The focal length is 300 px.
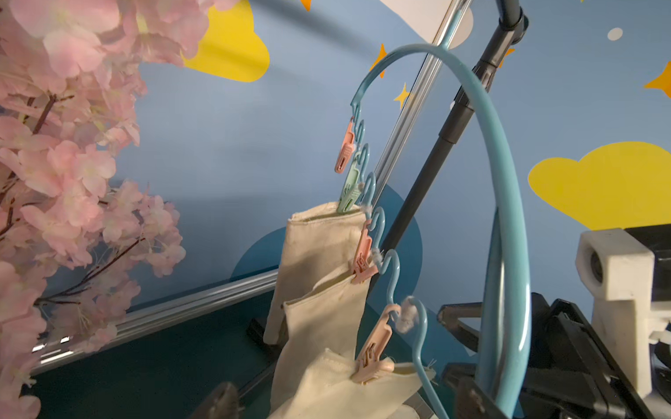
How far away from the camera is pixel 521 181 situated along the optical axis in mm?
670

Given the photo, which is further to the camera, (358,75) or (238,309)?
(238,309)

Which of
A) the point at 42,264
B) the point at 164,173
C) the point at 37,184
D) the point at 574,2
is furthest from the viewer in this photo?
the point at 574,2

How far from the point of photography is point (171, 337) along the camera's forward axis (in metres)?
0.59

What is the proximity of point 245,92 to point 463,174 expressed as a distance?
0.56 m

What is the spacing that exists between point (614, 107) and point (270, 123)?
657 millimetres

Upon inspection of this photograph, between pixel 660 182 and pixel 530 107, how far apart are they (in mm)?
263

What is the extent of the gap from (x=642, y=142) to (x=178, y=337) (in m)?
0.96

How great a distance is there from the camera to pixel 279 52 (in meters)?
0.47

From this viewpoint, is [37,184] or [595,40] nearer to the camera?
[37,184]

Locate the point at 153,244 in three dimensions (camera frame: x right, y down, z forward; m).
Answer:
(-0.239, 0.044, 0.399)

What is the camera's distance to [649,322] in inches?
6.08

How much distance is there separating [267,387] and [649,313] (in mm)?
202

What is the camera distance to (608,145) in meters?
0.57

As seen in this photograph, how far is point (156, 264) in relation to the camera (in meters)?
0.38

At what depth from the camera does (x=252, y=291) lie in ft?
2.34

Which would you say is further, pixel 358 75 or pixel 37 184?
pixel 358 75

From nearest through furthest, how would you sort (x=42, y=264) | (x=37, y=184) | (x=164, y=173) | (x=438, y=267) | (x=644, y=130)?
(x=37, y=184) → (x=42, y=264) → (x=164, y=173) → (x=644, y=130) → (x=438, y=267)

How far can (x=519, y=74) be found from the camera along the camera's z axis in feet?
2.14

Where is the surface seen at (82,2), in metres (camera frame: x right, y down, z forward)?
(-0.098, -0.076, 0.122)

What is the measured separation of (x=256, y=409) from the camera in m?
0.08

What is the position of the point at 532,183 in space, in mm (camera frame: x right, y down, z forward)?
(450, -54, 655)

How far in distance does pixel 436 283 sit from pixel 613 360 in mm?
677
